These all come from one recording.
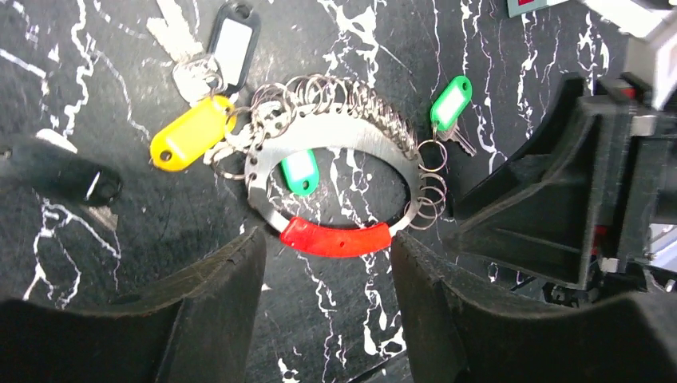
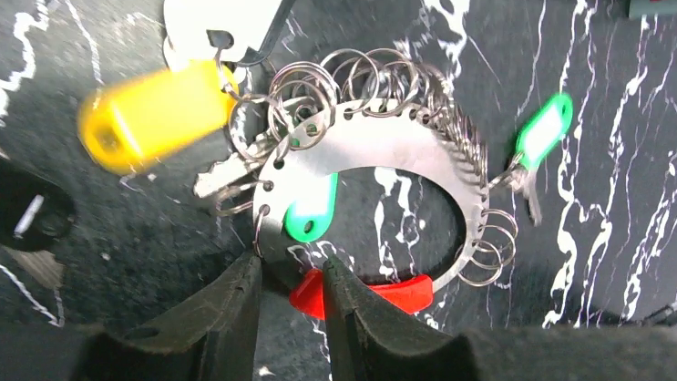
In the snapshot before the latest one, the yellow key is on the left.
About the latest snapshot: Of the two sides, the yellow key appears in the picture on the left.
